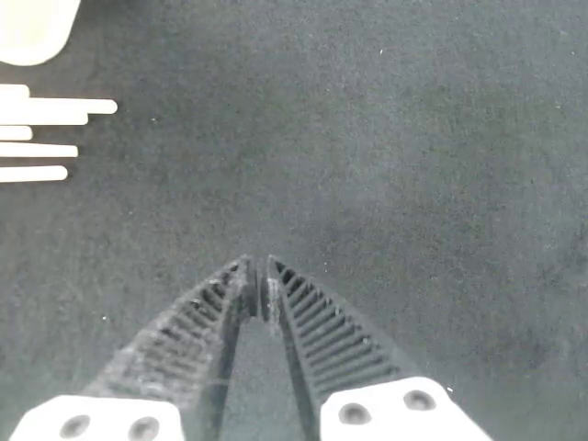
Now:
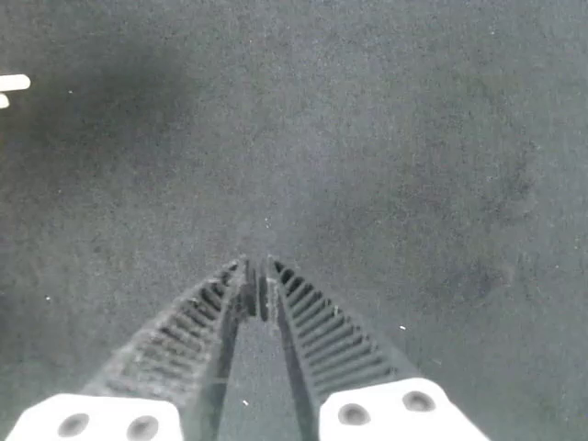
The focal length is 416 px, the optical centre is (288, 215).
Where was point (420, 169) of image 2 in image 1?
[479, 230]
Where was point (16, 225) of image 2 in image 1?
[84, 241]
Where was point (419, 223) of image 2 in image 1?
[475, 285]
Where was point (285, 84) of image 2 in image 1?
[355, 133]
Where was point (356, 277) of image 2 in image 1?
[408, 333]
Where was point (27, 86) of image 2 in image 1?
[113, 111]
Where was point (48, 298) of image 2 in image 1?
[104, 316]
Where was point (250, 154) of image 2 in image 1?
[315, 197]
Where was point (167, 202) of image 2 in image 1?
[231, 235]
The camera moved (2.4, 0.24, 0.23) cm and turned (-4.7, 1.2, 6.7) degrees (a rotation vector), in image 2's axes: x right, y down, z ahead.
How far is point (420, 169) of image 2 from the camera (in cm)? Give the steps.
In image 1: (479, 230)
Lens distortion: small
Corrected for the turn = (479, 230) rotated by (4.7, -1.2, -6.7) degrees = (467, 174)
Disparity in x = 467 - 420 = 47 px
Pixels from centre = 467 - 288 = 179 px
Depth = (focal length · move right - pixels from centre · move ahead) / disparity = (416 · 2.4 - 179 · 0.23) / 47 = (998.4 - 41.17) / 47 = 957.23 / 47 = 20.4 cm
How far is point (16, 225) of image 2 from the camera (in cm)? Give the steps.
In image 1: (84, 241)
Lens distortion: small
Corrected for the turn = (84, 241) rotated by (4.7, -1.2, -6.7) degrees = (76, 231)
Disparity in x = 76 - 16 = 60 px
Pixels from centre = 76 - 288 = -212 px
Depth = (focal length · move right - pixels from centre · move ahead) / disparity = (416 · 2.4 - (-212) · 0.23) / 60 = (998.4 - (-48.76)) / 60 = 1047.16 / 60 = 17.5 cm
